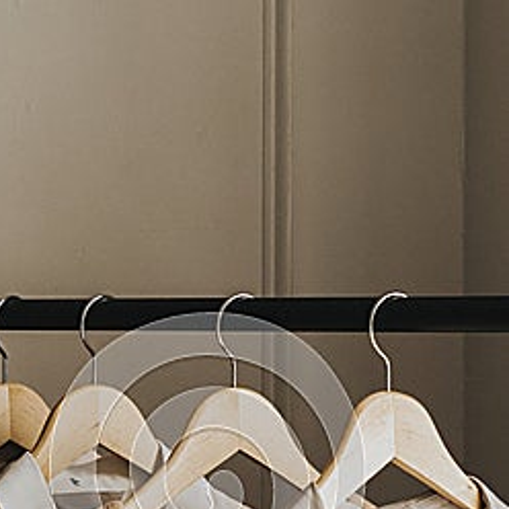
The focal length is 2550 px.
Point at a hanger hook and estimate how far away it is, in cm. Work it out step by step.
Pixel: (372, 333)
Edges: (386, 292), (386, 388)
Span in pixels = 388 - 292 = 96 px
Actual span ≈ 6.6 cm
Distance = focal length * actual span / span in pixels = 2550 * 6.6 / 96 = 175.3 cm
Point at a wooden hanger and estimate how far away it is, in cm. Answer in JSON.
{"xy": [401, 448], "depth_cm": 178.9}
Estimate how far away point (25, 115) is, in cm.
240.2
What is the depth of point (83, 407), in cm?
186.1
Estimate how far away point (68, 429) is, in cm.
185.7
